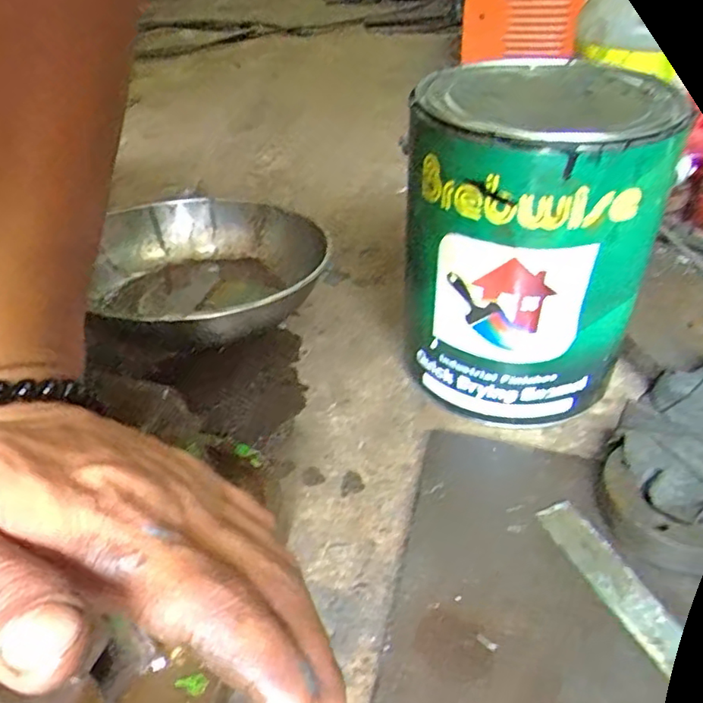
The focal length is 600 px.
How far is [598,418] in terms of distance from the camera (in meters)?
0.441

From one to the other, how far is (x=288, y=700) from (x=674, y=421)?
388 mm

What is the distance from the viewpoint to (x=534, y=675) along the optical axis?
28.7 cm

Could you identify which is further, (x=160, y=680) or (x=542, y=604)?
(x=542, y=604)

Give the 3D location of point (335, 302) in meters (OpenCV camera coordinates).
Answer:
(-0.015, -0.048, 0.586)

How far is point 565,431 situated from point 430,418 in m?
0.097

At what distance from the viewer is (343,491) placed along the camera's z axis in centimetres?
39.3

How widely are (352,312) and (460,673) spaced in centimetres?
34.0

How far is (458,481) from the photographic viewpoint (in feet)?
1.261

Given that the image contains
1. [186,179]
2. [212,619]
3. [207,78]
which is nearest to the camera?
[212,619]

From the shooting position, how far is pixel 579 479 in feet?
1.228

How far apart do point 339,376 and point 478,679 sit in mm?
249

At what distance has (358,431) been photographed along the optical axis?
436 mm

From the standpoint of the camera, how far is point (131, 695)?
272 millimetres

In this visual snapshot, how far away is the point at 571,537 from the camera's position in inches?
13.63

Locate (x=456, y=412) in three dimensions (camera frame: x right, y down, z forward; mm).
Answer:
(78, 45, 445)

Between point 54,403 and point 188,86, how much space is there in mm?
1264

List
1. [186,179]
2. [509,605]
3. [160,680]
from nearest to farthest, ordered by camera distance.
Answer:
[160,680], [509,605], [186,179]

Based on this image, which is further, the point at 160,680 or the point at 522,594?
the point at 522,594

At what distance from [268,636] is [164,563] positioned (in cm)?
3.0

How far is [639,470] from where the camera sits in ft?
1.192

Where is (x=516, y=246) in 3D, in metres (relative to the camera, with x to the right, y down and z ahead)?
(0.094, -0.060, 0.341)

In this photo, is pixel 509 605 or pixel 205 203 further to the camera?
pixel 205 203
